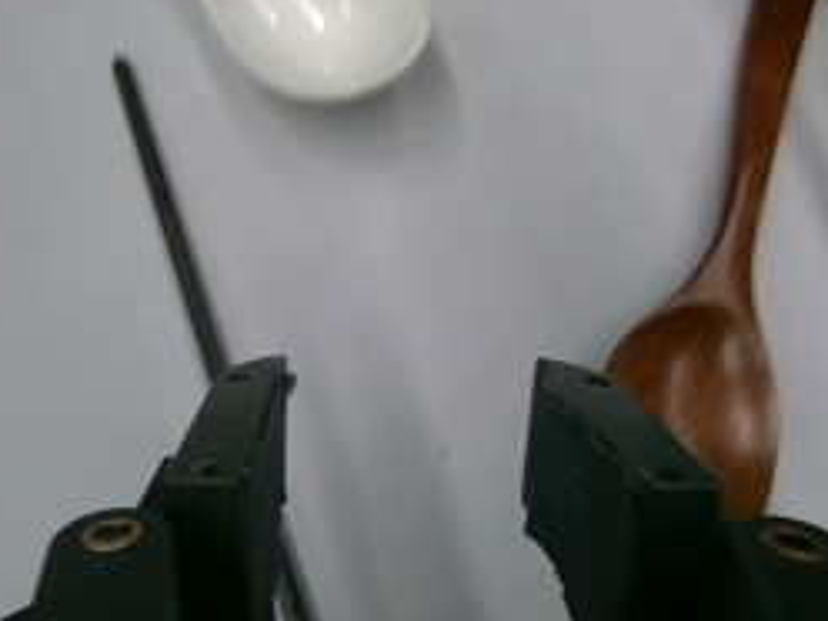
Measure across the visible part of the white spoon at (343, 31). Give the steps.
Physical span ≈ 4.9 cm
Endpoints: (218, 31), (429, 31)
Span in the image = 429 − 218 = 211 px
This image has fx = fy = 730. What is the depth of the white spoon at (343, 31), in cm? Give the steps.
Depth = focal length × physical span ÷ span in the image = 730 × 4.9 ÷ 211 = 17.0 cm
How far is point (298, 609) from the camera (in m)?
0.15
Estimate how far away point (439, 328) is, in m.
0.17
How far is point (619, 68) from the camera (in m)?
0.18
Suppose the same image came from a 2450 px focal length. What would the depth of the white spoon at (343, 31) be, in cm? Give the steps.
Depth = focal length × physical span ÷ span in the image = 2450 × 4.9 ÷ 211 = 56.9 cm
